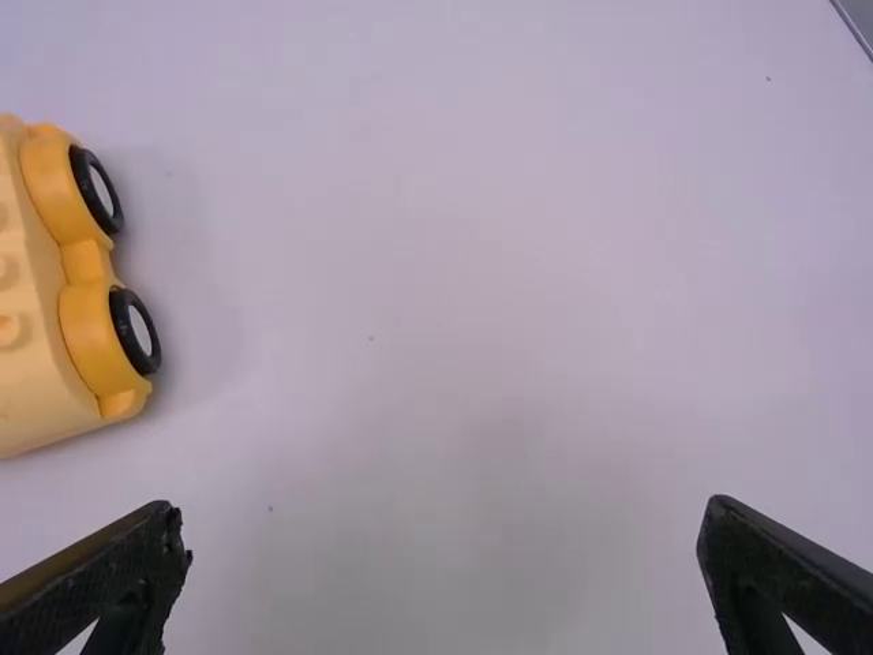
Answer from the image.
Q: Which direction in the camera image, right or left, would you advise sending the gripper so it ends up farther from the yellow car?
A: Right.
Q: Suppose two grippers wait at opposite side edges of the image. Which one, right or left, has the shorter reach to the dark-rimmed wheel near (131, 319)?
A: Left.
